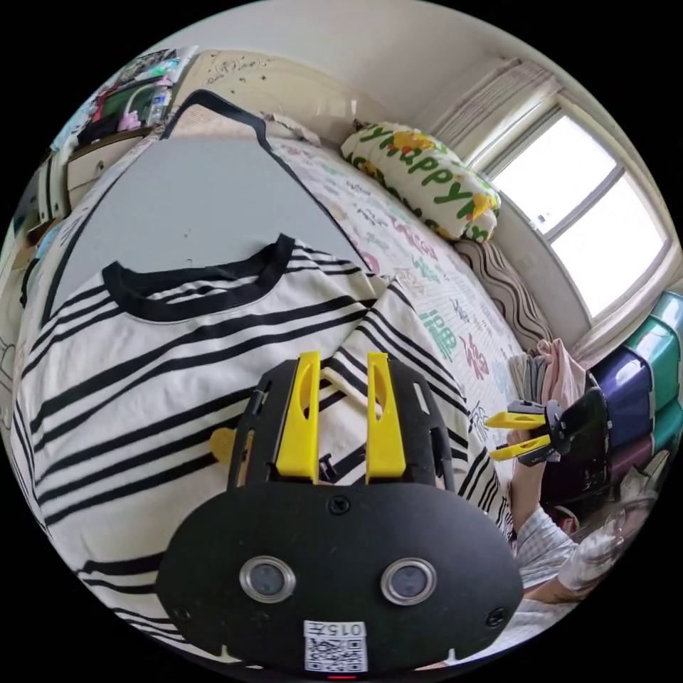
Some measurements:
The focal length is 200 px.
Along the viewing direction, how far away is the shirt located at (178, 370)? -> 0.114 m
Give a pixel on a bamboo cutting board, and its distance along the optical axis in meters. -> No bamboo cutting board visible
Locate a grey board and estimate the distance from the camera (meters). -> (192, 206), 0.206 m
